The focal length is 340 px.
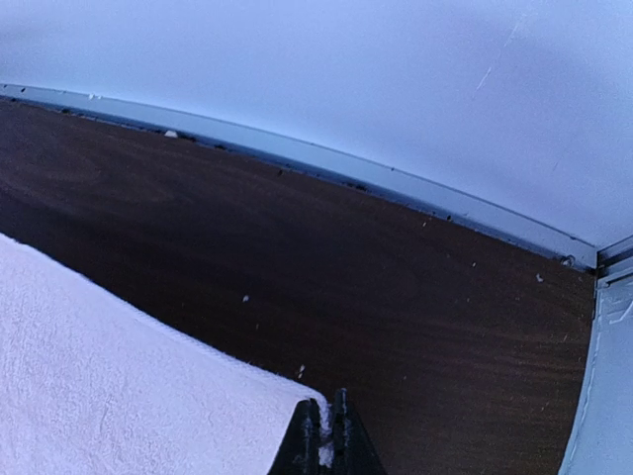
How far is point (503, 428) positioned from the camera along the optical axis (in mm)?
183

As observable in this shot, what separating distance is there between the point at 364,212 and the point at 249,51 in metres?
0.14

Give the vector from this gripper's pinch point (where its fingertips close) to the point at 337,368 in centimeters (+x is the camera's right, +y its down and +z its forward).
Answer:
(0.9, 2.8, 10.6)

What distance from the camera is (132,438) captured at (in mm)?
153

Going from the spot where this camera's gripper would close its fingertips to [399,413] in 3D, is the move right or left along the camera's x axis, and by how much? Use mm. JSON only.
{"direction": "right", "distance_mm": 48}

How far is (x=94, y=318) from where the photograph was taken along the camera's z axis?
17.2 cm

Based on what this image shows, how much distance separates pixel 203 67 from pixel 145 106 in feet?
0.34

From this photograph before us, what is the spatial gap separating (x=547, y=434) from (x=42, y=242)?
17.19 inches

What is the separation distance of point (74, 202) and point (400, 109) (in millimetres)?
271

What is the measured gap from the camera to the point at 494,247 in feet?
0.74

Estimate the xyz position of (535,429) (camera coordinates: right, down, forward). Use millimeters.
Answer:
(156, 141, 181)

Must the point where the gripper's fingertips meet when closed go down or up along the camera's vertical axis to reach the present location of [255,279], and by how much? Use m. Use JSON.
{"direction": "up", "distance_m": 0.026}

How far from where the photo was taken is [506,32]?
0.12m

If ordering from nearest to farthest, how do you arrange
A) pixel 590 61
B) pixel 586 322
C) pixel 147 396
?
1. pixel 590 61
2. pixel 147 396
3. pixel 586 322

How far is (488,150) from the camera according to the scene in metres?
0.20

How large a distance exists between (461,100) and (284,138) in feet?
0.48

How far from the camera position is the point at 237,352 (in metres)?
0.20

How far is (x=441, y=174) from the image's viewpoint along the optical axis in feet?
0.81

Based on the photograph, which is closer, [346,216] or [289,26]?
[289,26]

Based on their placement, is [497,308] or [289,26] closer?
[289,26]

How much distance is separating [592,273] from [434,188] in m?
0.18

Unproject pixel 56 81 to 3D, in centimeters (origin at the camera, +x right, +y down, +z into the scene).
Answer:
(-31.5, -18.3, 28.3)

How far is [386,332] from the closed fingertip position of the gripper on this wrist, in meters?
0.12

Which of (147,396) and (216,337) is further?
(216,337)

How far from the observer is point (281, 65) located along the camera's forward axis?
0.653 feet

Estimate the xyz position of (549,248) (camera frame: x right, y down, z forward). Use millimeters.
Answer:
(195, 11, 241)

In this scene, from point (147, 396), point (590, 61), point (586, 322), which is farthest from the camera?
point (586, 322)
